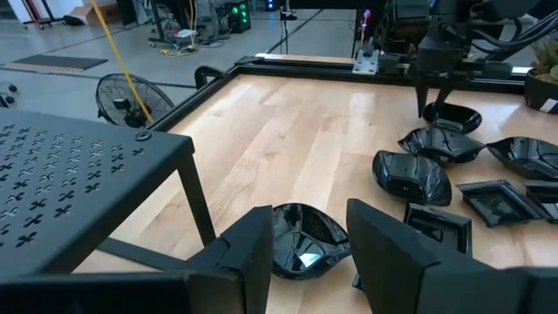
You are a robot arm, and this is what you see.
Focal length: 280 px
Compute the distance along the gripper's forward axis from the finger tips to the small glossy black plate at 527,155. Measure in metres. Return JSON.
=> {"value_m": 0.248}
How far do the arm's fingertips sit from the glossy leaf-like mini plate at 434,143 in metres? Return JSON.
=> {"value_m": 0.330}
In gripper-forward terms, how far away is the square plate at 541,188 from the tips in metres? Return JSON.
=> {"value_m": 0.200}
From the wrist camera, does the small glossy black plate at 527,155 show up left or right of the gripper? Return JSON.
=> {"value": "right"}
Which side of the fingers is the square plate at 541,188 on, and how far over in metres? Return JSON. Positive means right.
=> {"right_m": 0.293}
